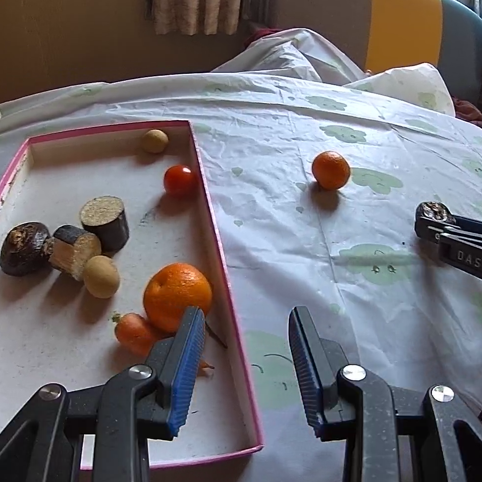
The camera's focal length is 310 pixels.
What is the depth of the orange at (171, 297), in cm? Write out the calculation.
Physical size ≈ 3.9 cm
Opposite edges: (145, 312), (207, 279)
Apparent size = sqrt((207 - 145)^2 + (312 - 279)^2) = 70 px
Distance = focal length * physical size / apparent size = 310 * 3.9 / 70 = 17.3 cm
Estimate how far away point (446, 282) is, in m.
0.22
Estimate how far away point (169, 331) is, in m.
0.16
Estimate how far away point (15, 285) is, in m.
0.17
